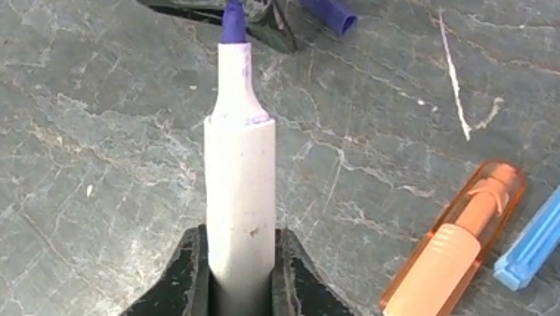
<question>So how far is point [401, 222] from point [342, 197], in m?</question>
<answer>0.029 metres</answer>
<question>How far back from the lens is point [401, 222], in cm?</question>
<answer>28.9 centimetres</answer>
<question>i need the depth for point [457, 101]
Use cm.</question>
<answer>30.2 centimetres</answer>
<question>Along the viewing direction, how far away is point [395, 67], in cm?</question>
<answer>31.3 centimetres</answer>
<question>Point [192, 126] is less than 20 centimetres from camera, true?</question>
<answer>no</answer>
